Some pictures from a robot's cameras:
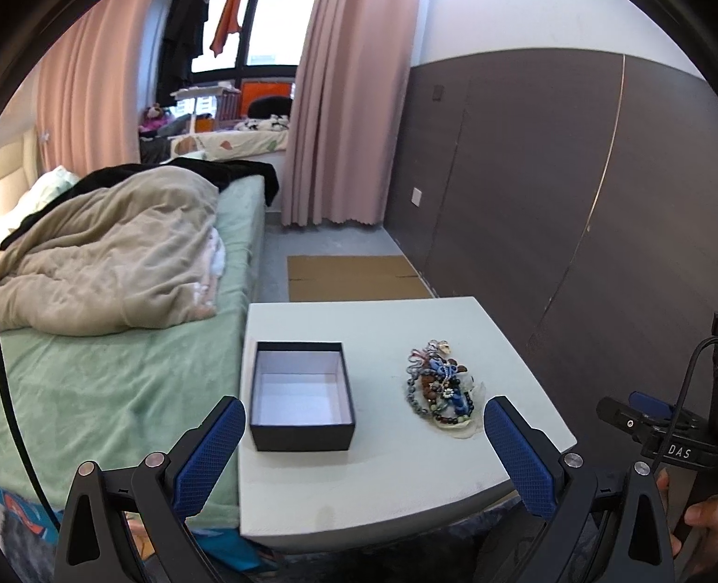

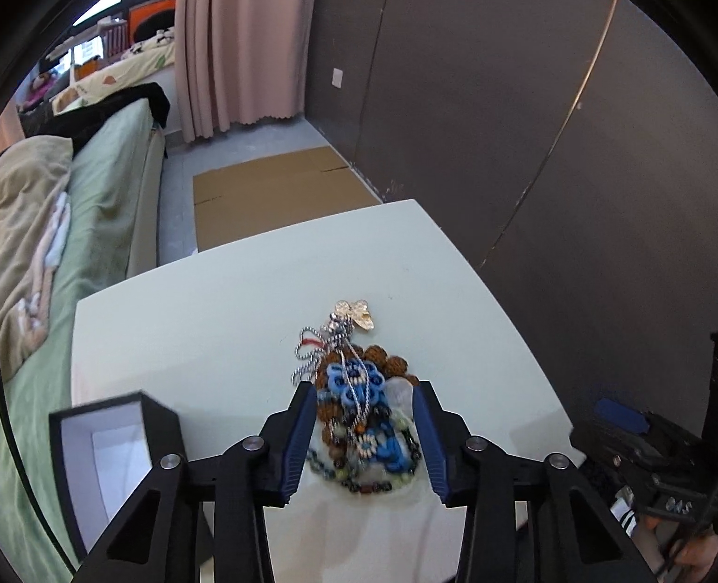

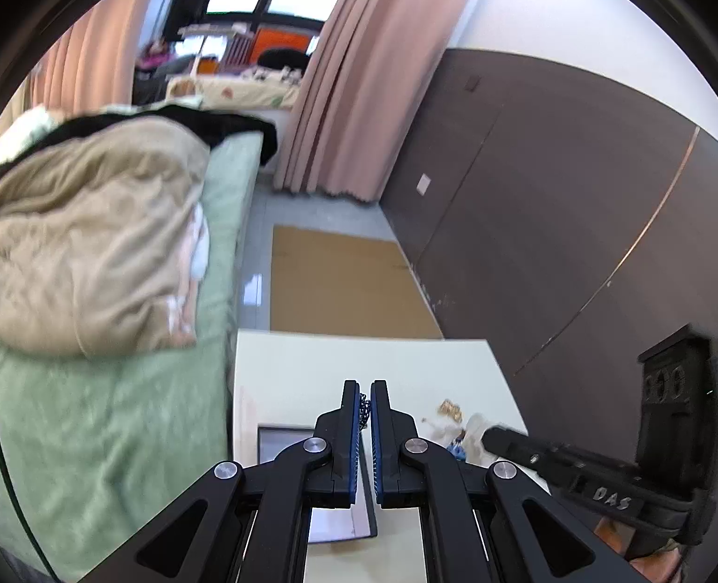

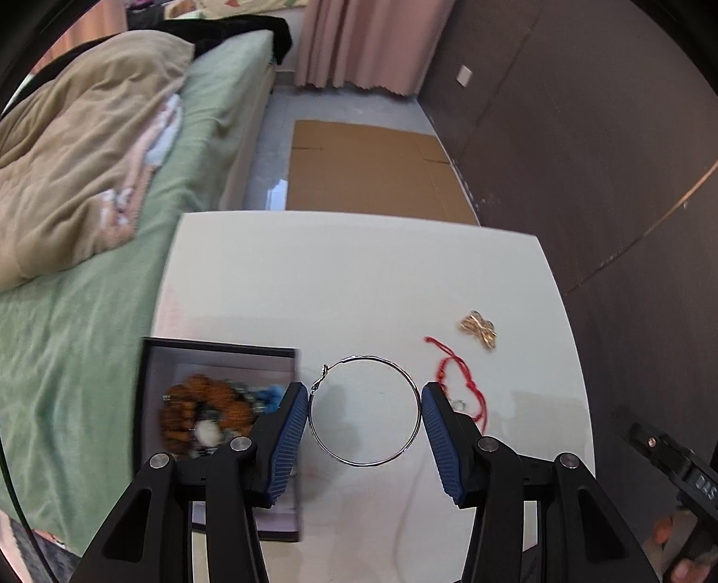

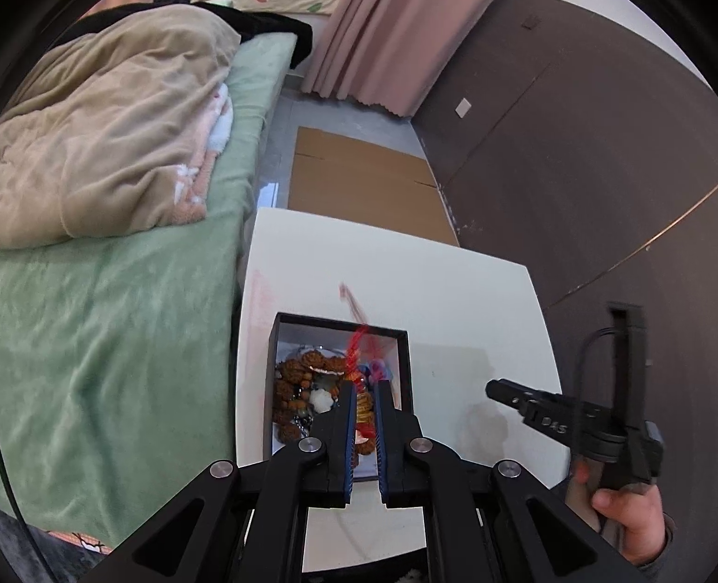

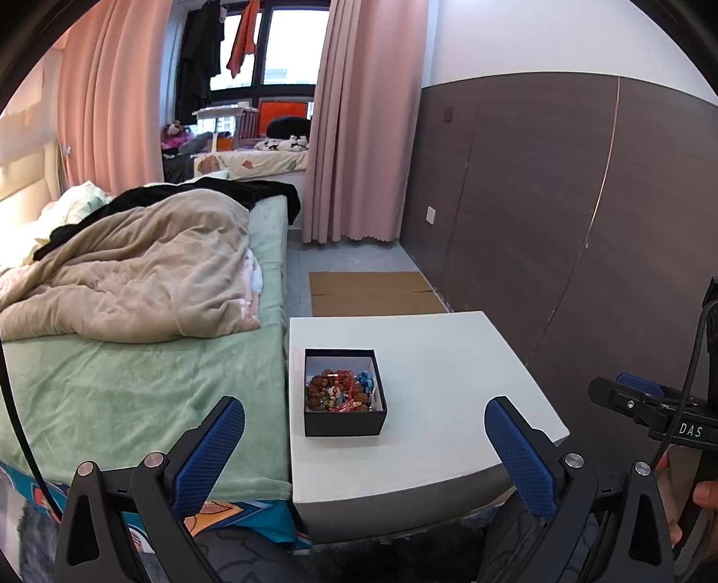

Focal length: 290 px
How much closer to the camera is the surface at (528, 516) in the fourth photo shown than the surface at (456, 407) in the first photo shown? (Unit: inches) 6.0 inches.
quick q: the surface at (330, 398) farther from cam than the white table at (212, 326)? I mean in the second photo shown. No.
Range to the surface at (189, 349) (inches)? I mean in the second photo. 8.2 inches.
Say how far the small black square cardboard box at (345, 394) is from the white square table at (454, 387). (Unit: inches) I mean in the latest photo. 7.5 inches.
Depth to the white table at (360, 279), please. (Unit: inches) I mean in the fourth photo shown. 10.2 inches.
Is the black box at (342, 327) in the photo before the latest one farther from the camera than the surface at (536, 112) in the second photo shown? No.
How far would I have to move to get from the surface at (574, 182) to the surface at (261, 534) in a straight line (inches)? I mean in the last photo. 43.0 inches.
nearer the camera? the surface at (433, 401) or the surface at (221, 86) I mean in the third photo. The surface at (433, 401).
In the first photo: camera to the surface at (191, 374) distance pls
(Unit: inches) 13.1 inches.
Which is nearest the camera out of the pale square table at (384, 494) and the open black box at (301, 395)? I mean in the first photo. The pale square table.
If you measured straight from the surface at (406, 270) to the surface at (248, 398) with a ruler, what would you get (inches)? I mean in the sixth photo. 58.8 inches.
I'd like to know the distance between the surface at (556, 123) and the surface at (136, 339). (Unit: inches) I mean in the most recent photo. 49.9 inches.
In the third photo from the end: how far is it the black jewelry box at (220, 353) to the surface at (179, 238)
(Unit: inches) 6.1 inches.
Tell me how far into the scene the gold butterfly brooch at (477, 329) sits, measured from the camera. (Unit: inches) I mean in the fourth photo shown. 9.9 inches.
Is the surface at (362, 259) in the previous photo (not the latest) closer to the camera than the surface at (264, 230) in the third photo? Yes.
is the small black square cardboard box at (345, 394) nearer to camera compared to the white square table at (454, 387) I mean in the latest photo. Yes.
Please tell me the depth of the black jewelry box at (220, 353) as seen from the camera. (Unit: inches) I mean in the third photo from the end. 6.3 inches.
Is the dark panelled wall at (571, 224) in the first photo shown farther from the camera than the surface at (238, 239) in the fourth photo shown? Yes.
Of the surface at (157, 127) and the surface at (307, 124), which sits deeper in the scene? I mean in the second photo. The surface at (307, 124).
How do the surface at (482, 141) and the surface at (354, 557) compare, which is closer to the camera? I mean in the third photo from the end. The surface at (354, 557).
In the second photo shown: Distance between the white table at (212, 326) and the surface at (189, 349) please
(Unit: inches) 1.1 inches.
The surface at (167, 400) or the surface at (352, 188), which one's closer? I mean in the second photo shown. The surface at (167, 400).
